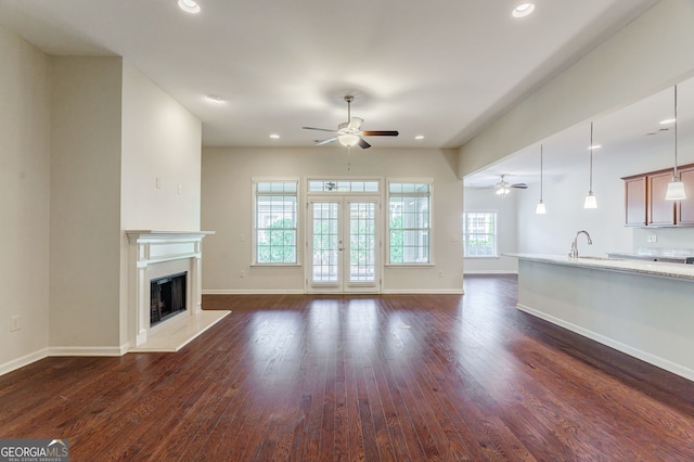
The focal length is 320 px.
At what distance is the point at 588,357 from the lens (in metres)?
3.24

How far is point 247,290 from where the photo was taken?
6.50m

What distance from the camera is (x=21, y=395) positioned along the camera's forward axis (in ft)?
8.04

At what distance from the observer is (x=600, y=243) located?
7500 millimetres

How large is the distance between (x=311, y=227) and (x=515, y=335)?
4.11m

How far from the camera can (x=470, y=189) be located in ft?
33.3

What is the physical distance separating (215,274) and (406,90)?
503 cm

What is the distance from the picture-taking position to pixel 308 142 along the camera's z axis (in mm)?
6262

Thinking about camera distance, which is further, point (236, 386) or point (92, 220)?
point (92, 220)

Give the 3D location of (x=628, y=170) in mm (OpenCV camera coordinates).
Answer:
(5941, -1271, 6691)

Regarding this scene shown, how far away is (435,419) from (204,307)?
4475mm

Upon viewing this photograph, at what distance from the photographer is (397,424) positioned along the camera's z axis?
6.86 feet

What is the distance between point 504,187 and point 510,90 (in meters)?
4.74

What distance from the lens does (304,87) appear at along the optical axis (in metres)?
3.93

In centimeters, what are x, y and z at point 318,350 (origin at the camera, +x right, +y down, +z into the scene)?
(-31, 129, 341)

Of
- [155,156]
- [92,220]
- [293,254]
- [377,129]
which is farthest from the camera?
[293,254]

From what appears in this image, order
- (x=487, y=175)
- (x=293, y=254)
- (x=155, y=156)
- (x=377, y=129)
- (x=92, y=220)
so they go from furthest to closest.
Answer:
(x=487, y=175) > (x=293, y=254) > (x=377, y=129) > (x=155, y=156) > (x=92, y=220)

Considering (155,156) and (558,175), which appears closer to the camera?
(155,156)

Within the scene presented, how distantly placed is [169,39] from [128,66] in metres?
0.77

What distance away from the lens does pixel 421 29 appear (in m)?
2.83

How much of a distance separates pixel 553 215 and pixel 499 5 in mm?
7987

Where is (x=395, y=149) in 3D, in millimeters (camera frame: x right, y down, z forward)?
(1019, -1728, 6691)

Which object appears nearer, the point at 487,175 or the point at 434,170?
the point at 434,170
